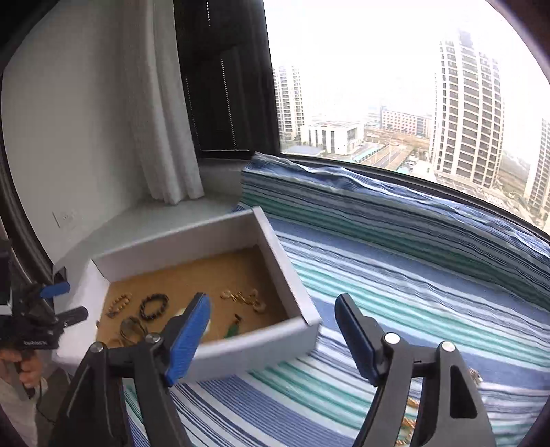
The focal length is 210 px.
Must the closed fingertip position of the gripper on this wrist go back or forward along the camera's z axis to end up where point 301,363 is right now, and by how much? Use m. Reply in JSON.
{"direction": "forward", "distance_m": 0.151}

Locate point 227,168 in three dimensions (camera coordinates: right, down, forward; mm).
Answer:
(-161, -243, 713)

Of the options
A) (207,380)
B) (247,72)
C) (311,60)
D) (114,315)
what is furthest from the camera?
(247,72)

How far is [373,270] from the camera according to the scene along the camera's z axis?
1.350 ft

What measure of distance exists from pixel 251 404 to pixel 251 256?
32.2cm

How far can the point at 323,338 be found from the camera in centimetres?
31.1

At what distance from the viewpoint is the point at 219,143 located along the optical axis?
840 millimetres

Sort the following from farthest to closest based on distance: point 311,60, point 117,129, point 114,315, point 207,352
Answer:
point 117,129
point 311,60
point 114,315
point 207,352

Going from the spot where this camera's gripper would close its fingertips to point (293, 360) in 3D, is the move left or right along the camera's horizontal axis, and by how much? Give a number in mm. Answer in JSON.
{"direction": "right", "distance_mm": 30}

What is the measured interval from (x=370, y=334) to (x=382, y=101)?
61.3 centimetres

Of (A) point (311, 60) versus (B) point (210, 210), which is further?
(B) point (210, 210)

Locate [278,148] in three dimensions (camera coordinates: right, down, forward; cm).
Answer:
(2.0, -30.9, 69.6)

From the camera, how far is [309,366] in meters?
0.275

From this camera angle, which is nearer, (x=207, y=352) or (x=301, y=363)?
(x=207, y=352)

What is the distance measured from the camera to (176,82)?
1.755ft

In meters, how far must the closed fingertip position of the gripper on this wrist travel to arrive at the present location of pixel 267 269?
0.322

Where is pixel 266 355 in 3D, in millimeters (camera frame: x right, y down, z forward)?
(-9, 163, 255)

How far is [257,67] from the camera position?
1.704ft

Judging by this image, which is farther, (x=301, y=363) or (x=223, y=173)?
(x=223, y=173)

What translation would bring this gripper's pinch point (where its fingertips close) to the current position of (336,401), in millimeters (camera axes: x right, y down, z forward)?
(88, 198, 92)

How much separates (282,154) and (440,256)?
58.8 cm

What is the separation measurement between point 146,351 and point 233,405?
26.3 cm

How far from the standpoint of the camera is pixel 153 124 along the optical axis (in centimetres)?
59.9

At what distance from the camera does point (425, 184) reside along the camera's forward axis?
45.2cm

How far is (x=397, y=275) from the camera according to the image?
1.271 ft

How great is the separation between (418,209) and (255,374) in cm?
46.4

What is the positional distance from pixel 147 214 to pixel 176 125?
37.2cm
